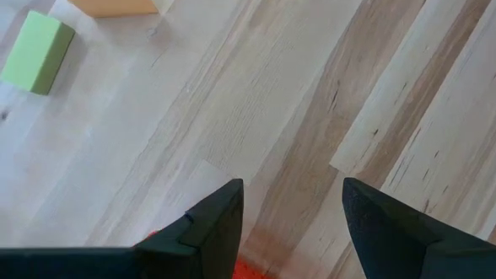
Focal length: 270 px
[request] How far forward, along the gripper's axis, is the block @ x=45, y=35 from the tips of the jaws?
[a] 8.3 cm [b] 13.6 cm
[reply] [b] 13.6 cm
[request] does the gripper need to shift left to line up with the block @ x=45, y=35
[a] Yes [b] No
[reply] [a] Yes
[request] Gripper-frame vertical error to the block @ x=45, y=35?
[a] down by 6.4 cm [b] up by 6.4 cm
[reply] [b] up by 6.4 cm
